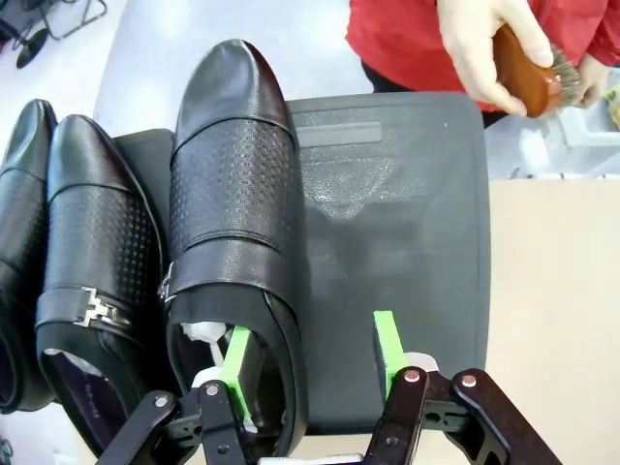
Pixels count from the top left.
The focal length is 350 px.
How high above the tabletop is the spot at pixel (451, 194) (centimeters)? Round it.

approx. 10 centimetres

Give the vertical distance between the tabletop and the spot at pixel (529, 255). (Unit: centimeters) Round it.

approx. 0 centimetres

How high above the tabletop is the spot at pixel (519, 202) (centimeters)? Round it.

approx. 0 centimetres

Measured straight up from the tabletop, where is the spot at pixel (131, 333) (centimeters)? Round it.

approx. 15 centimetres

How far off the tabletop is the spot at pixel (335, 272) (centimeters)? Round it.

approx. 9 centimetres

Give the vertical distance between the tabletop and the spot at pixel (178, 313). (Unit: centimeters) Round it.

approx. 19 centimetres

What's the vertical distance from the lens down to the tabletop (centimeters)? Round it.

approx. 34 centimetres

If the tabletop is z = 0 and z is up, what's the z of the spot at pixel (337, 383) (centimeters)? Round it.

approx. 7 centimetres

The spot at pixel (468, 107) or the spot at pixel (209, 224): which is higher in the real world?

the spot at pixel (209, 224)

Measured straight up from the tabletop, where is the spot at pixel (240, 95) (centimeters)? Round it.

approx. 17 centimetres

